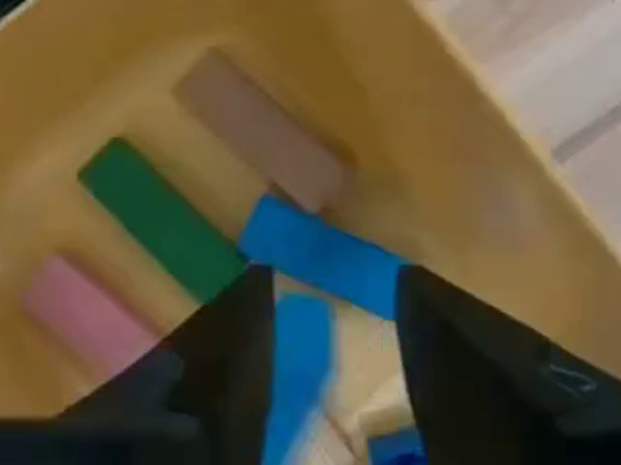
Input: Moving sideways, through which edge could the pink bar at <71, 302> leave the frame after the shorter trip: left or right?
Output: Left.
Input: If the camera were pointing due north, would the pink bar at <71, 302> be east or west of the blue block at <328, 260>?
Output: West.
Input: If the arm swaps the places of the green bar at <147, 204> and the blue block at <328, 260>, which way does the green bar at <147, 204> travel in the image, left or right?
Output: Right.
